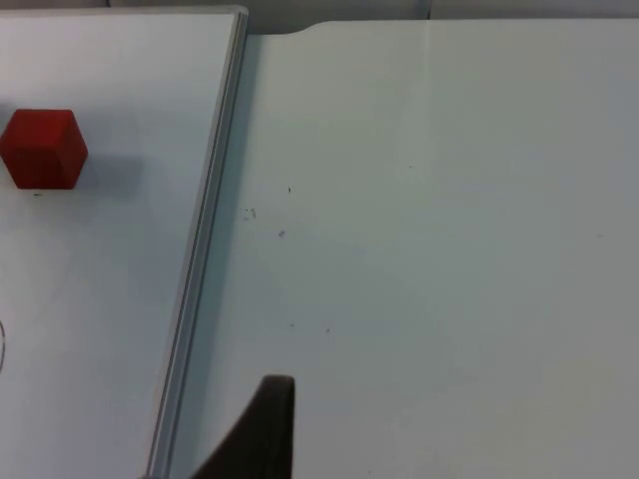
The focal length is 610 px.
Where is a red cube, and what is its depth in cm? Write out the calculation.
Position in the image: (43, 149)
Opposite edges: (43, 110), (43, 188)
Apparent size = 188 - 110 = 78 px
Actual size ≈ 6.6 cm
Distance = focal length · actual size / apparent size = 610 · 6.6 / 78 = 51.6 cm
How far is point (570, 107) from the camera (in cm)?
61.0
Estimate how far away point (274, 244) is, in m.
0.505
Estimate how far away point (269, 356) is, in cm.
43.6
